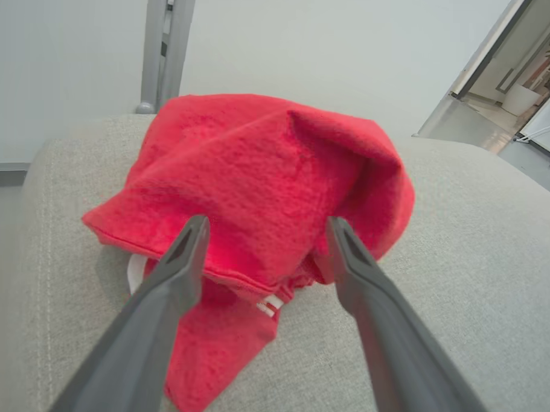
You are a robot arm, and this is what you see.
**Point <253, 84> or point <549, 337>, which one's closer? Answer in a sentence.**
Comparing how far point <549, 337> and point <253, 84> are from the camera, the nearer is point <549, 337>.

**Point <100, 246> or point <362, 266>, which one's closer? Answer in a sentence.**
Comparing how far point <362, 266> and point <100, 246> are from the camera, the nearer is point <362, 266>.

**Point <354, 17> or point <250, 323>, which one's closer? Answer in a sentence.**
Comparing how far point <250, 323> and point <354, 17> are from the camera, the nearer is point <250, 323>.

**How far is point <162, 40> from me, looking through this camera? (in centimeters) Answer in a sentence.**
In this image, the depth of point <162, 40> is roughly 56 cm.

